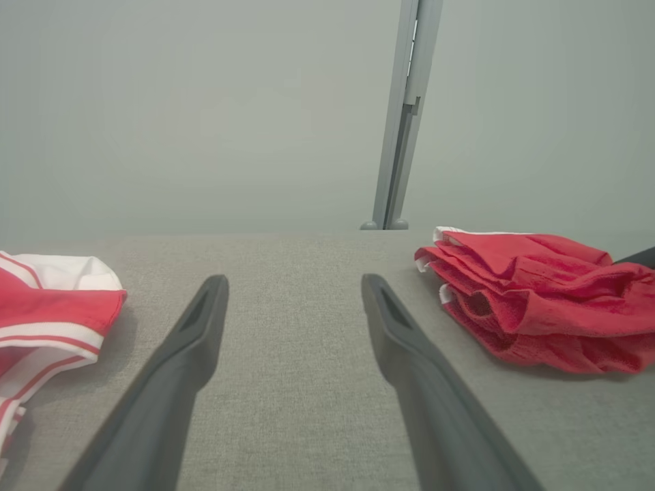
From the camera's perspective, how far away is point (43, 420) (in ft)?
0.577

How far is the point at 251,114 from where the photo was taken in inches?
24.88

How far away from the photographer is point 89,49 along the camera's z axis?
0.539 meters

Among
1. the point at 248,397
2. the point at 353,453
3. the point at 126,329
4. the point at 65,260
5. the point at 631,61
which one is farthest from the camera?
the point at 631,61

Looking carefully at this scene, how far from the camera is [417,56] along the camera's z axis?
0.641 metres

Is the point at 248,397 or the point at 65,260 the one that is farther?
the point at 65,260

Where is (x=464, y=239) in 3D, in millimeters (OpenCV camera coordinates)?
(118, -5, 300)

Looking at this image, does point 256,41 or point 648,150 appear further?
point 648,150

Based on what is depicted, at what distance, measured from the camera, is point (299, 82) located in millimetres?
621

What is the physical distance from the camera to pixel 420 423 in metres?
0.067

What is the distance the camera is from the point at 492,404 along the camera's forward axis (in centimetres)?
20.9

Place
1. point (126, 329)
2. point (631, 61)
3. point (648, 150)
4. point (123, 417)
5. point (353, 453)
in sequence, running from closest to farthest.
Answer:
point (123, 417), point (353, 453), point (126, 329), point (631, 61), point (648, 150)

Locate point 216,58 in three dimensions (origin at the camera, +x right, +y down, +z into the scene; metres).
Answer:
(-0.193, -0.326, 0.580)

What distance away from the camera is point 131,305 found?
27.0cm

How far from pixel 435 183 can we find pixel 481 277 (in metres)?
0.555

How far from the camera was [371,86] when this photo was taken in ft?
2.117

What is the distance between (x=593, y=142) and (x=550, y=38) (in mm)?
260

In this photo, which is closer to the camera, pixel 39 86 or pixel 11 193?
pixel 39 86

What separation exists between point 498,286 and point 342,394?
134mm

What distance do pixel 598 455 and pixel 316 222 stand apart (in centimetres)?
62.3

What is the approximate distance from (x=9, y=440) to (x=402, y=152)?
0.722 metres

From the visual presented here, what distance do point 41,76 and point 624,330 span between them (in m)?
0.831

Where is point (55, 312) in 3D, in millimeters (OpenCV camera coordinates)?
(-165, 41, 187)
